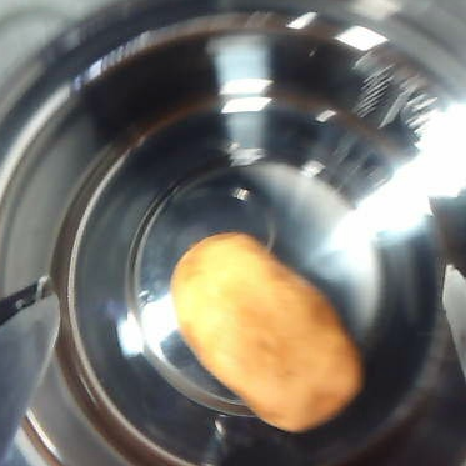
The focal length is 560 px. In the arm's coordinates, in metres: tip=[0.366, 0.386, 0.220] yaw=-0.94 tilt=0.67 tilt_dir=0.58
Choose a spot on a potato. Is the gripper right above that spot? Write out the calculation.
Potato: at (256, 324)
Spot straight below the gripper: (244, 320)
Error right in the image ≈ 0.005 m
Error up in the image ≈ -0.001 m
Image right, in the arm's axes = (cos(yaw), sin(yaw)) = (cos(-0.94), sin(-0.94)) = (0.590, -0.808)
Image up, in the arm's axes = (-sin(yaw), cos(yaw)) = (0.808, 0.590)
Move = error right · image right + error up · image up = 0.005 · (0.590, -0.808) + (-0.001) · (0.808, 0.590) = (0.002, -0.005) m
Target = tip + move = (0.366, 0.386) + (0.002, -0.005) = (0.368, 0.381) m
Length of the move = √(0.002² + (-0.005)²) = 0.005 m
Lined up (within 0.02 m)? 0.005 < 0.02, so yes
